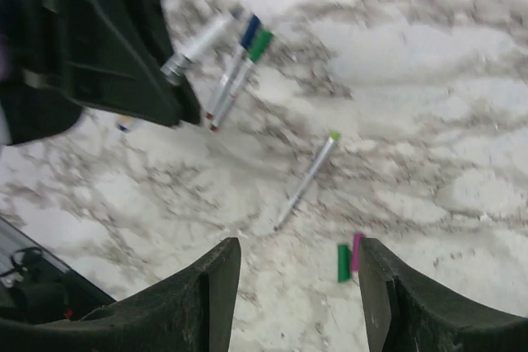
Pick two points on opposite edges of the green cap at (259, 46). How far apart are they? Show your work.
Physical size: about 4.0 cm
Edge pixels: (252, 61), (267, 31)
Apparent size = sqrt((267 - 252)^2 + (61 - 31)^2) = 34 px
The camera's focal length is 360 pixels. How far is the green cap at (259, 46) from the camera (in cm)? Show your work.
Distance = focal length * physical size / apparent size = 360 * 4.0 / 34 = 42.4 cm
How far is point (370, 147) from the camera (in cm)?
39.4
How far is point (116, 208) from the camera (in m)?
0.51
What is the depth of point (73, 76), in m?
0.22
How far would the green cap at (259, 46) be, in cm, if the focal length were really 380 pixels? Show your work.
Distance = focal length * physical size / apparent size = 380 * 4.0 / 34 = 44.7 cm
